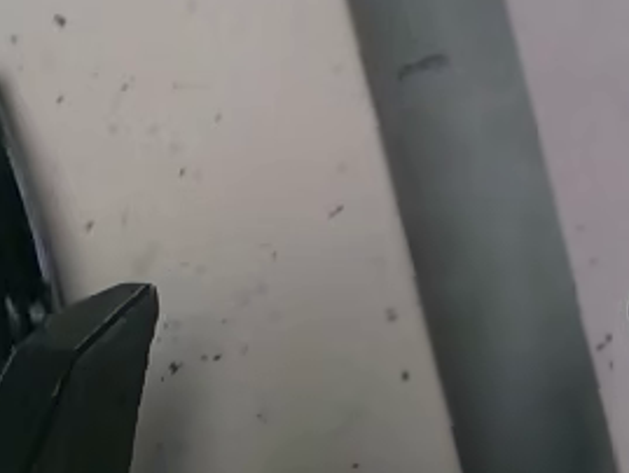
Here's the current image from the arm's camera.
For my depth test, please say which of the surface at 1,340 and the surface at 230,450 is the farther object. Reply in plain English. The surface at 230,450, by depth.
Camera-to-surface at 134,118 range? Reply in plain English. Somewhere near 17.2 centimetres.
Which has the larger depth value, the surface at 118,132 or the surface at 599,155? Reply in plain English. Looks like the surface at 599,155.
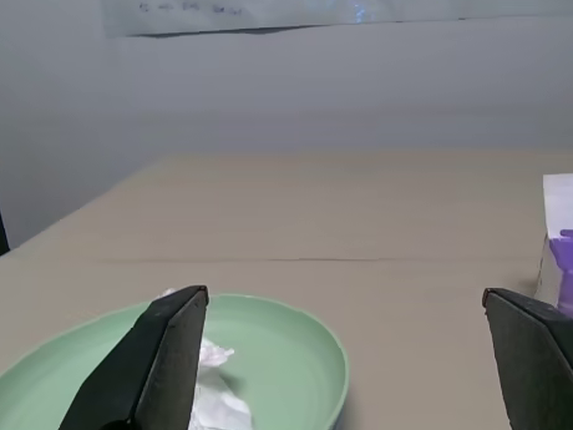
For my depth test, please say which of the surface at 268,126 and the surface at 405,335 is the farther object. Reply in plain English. The surface at 268,126, by depth.
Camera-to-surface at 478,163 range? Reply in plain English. Somewhere near 86.7 centimetres.
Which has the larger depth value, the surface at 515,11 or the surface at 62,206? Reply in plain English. Looks like the surface at 62,206.
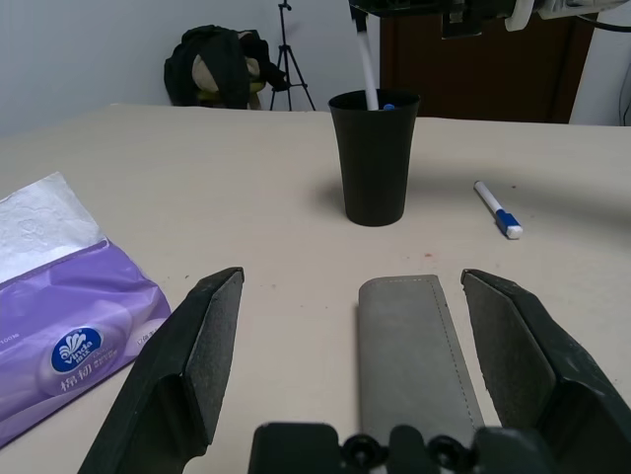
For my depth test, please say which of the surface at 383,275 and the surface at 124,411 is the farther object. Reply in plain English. The surface at 383,275, by depth.
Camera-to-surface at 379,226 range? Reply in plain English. Somewhere near 38.3 centimetres.
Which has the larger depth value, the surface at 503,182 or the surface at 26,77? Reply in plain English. Looks like the surface at 26,77.
